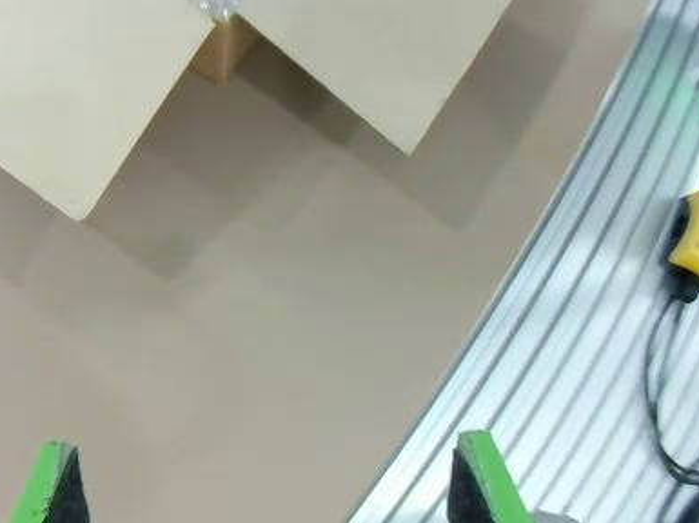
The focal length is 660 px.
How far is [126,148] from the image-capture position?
0.31m

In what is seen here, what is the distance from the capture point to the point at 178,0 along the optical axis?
0.31 meters

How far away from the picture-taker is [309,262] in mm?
410

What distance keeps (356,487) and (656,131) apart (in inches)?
19.86

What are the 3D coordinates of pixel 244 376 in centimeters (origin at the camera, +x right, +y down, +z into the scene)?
(-6.3, 7.0, 39.3)

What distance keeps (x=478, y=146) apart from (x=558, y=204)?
20.8cm

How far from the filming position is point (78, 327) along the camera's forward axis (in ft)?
1.23

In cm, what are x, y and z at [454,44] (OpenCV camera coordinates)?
(6.1, -12.0, 35.3)

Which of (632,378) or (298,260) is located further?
(632,378)

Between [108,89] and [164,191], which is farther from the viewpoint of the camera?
[164,191]

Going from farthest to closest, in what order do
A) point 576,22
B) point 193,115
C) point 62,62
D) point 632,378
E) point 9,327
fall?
point 632,378 → point 576,22 → point 193,115 → point 9,327 → point 62,62

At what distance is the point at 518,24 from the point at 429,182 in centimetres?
14.8

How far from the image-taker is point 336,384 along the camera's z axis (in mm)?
405

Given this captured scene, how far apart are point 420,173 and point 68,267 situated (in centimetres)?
23.3

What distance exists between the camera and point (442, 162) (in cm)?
43.6

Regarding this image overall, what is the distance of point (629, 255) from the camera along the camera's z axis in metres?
0.63

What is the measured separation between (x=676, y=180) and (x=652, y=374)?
208mm

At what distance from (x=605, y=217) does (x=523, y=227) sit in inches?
9.07

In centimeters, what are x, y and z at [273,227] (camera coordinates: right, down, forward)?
(-4.7, -2.1, 40.7)

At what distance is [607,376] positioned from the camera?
0.61 meters

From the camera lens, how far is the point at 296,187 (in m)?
0.41

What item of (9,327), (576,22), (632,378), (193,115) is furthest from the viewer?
(632,378)
